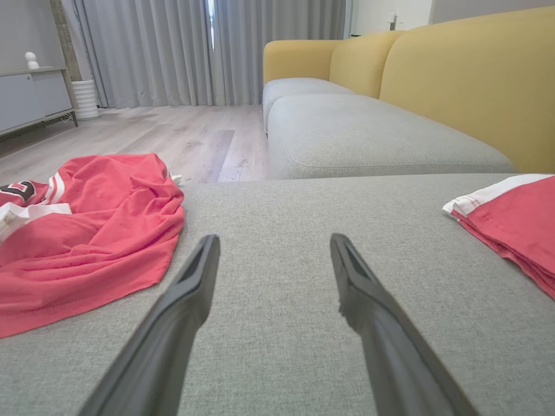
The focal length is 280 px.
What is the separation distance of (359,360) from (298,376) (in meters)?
0.040

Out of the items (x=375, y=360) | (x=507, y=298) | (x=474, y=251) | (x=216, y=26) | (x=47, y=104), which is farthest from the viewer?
(x=216, y=26)

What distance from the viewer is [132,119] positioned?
282.0 cm

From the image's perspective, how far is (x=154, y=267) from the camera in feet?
0.777

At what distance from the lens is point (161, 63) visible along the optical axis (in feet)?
10.870

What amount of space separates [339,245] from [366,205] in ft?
0.851

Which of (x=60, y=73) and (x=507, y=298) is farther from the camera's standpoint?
(x=60, y=73)

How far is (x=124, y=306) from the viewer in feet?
0.687

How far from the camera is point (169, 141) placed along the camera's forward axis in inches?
80.82

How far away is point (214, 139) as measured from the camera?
211.0 cm

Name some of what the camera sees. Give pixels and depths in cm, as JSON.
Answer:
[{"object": "mustard-yellow backrest", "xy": [510, 75], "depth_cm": 73.3}]

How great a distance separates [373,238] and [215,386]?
0.192 m

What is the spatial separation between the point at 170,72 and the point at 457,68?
3.259 metres

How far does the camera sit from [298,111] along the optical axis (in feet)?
3.485

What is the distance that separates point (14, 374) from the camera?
6.46 inches

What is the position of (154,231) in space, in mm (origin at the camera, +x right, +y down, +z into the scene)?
(-113, 22, 257)

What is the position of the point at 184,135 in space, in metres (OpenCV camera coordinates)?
(-0.723, -0.562, 2.201)

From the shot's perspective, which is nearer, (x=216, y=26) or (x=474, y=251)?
(x=474, y=251)
